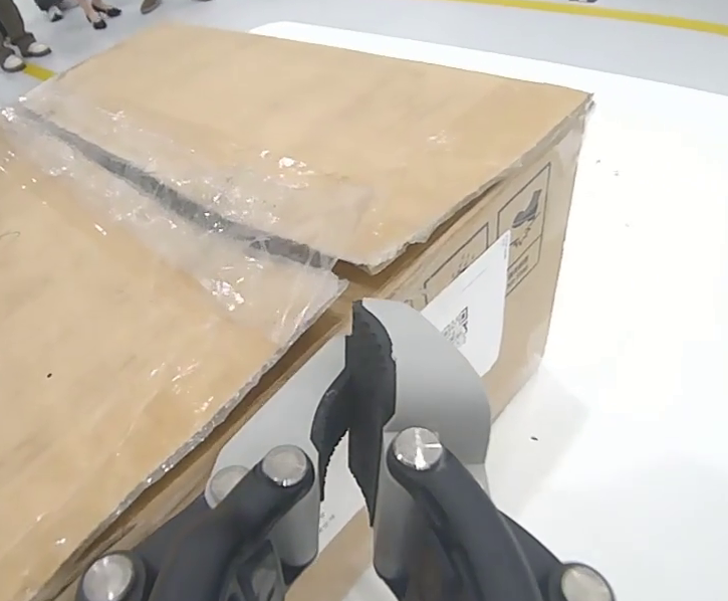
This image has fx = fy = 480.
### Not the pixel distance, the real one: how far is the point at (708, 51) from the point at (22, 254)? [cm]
~218.6 cm

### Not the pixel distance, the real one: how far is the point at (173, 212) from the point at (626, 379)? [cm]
~25.6 cm

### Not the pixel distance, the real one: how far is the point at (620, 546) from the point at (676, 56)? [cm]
~201.3 cm

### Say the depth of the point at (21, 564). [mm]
It's about 97 mm away.

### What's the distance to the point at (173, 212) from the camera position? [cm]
Maybe 17.3 cm.

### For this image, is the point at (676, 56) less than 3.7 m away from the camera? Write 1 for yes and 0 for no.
1

